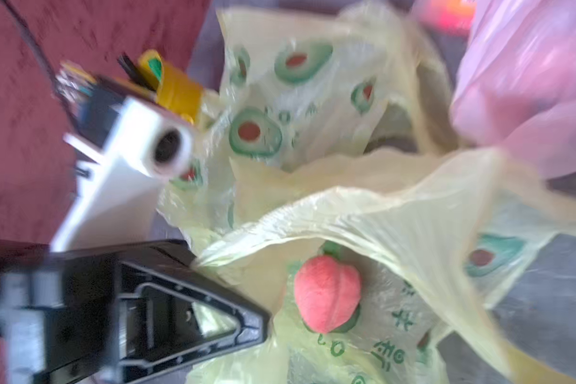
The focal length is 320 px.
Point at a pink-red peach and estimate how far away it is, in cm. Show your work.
Position in the image: (326, 292)
Endpoints: (309, 328), (340, 262)
Span in the image = √((340 - 309)² + (328 - 262)²) = 73 px
True span ≈ 5.9 cm
Depth = focal length × true span / span in the image = 320 × 5.9 / 73 = 25.9 cm
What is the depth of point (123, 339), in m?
0.160
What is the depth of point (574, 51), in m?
0.196
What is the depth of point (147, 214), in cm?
19.6
